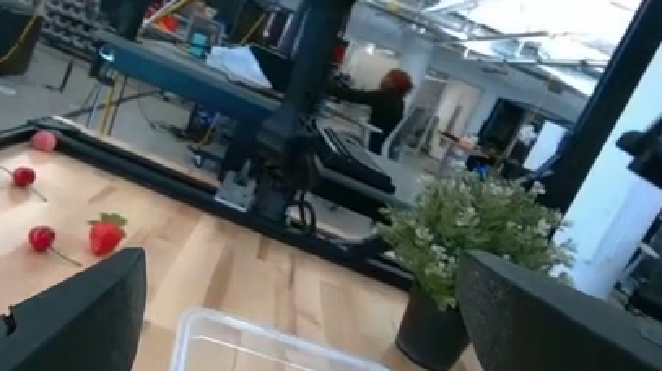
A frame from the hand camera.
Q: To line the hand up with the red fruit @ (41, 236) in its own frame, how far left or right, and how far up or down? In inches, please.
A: Move the gripper 8.4 inches left and 6.4 inches down.
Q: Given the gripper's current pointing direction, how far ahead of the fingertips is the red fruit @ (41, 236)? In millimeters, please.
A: Looks like 348 millimeters.
